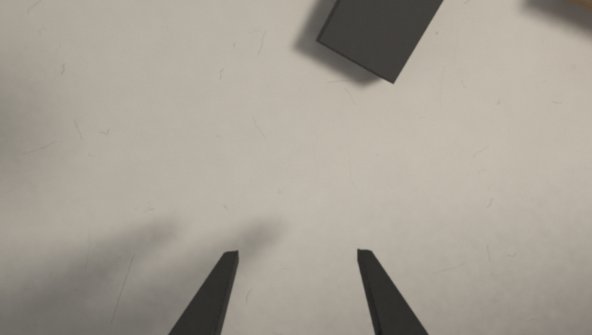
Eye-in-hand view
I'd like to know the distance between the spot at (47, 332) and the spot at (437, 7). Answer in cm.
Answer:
distance from the spot at (47, 332) to the spot at (437, 7) is roughly 24 cm
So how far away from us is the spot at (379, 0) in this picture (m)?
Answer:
The depth of the spot at (379, 0) is 0.16 m.
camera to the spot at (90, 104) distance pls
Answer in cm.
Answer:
Along the camera's viewing axis, the spot at (90, 104) is 19 cm out.
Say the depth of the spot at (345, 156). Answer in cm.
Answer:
In this image, the depth of the spot at (345, 156) is roughly 19 cm.
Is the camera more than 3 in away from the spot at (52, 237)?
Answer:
yes
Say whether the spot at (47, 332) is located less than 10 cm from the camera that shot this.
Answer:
no
